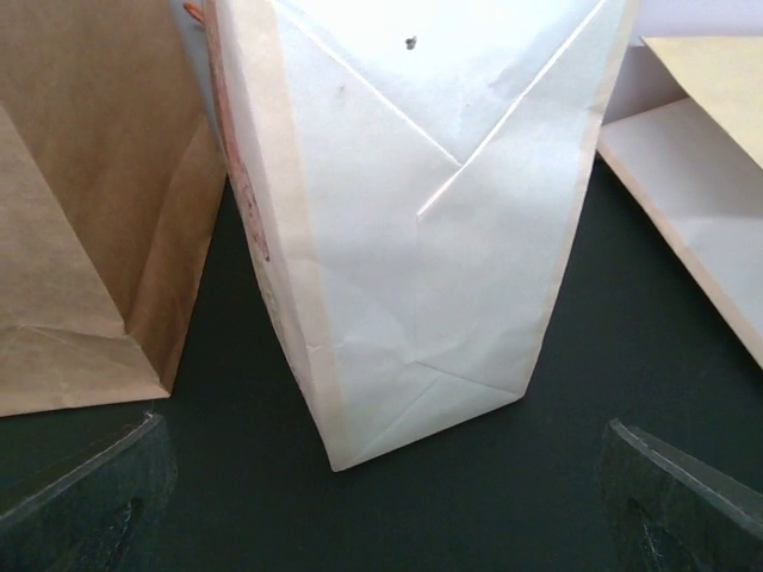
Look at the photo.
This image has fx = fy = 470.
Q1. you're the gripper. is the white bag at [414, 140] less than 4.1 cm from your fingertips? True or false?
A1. False

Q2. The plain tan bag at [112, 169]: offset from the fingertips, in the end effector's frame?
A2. Go 5.3 in left, 1.0 in up and 6.2 in forward.

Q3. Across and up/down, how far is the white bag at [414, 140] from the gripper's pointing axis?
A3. The in-plane displacement from the gripper axis to the white bag at [414, 140] amounts to 0.3 in right and 2.1 in up.

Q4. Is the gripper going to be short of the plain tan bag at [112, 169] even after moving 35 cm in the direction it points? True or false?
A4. False

